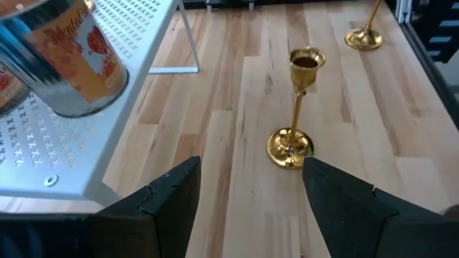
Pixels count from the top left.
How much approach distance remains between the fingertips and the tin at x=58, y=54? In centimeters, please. Estimated 7.8 centimeters.
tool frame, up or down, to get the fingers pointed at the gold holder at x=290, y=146 Go down.
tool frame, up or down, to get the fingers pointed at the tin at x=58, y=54 It's up in the gripper's frame.
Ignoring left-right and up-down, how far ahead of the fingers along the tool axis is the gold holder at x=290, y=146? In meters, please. 0.200 meters or so.
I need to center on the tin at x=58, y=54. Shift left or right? Left, I think.
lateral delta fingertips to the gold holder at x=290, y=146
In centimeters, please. Probably 7.2 centimeters to the right.
